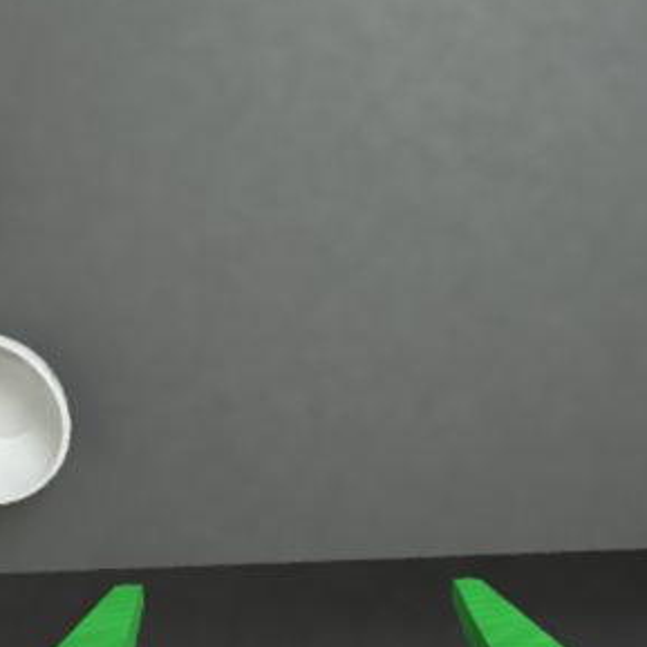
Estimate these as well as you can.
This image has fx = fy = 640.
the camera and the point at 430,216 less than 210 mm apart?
no
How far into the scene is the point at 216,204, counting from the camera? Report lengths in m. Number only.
0.31
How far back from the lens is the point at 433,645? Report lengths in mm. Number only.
687
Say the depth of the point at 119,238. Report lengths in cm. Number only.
31
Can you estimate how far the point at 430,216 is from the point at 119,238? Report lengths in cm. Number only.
16
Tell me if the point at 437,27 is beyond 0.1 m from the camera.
yes
